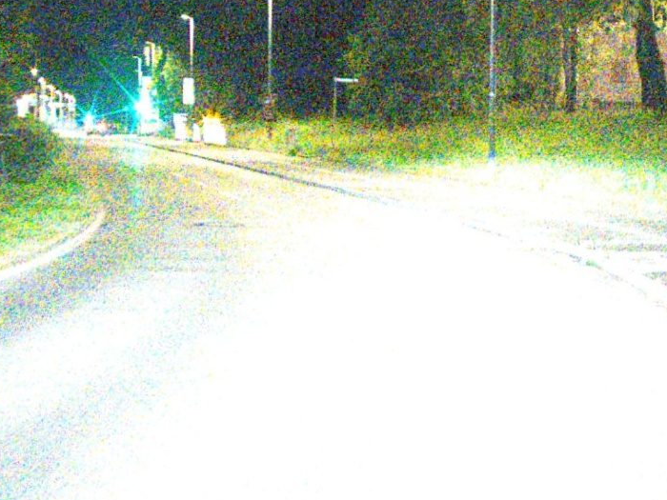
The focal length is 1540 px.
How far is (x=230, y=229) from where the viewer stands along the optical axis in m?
20.1

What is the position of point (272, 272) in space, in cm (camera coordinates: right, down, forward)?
(-55, 20, 1460)

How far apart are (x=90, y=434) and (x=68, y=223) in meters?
11.7

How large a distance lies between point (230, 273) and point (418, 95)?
51298mm

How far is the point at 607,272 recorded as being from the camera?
15.6 meters

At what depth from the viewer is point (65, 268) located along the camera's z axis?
14.8m

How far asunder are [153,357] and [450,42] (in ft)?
181

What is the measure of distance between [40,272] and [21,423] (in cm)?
669

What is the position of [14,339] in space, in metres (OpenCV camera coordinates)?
(-2.05, 0.54, 10.28)

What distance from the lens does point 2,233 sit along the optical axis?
53.9ft

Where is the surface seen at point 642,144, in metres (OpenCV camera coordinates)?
(6.09, -1.97, 29.88)

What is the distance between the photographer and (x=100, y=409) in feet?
26.1

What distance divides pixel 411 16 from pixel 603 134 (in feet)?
104

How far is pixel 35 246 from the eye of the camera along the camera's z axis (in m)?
16.0

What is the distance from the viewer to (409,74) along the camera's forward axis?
66.6 meters

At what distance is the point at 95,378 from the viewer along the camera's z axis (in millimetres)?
8889

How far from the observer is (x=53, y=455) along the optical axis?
6.90 metres
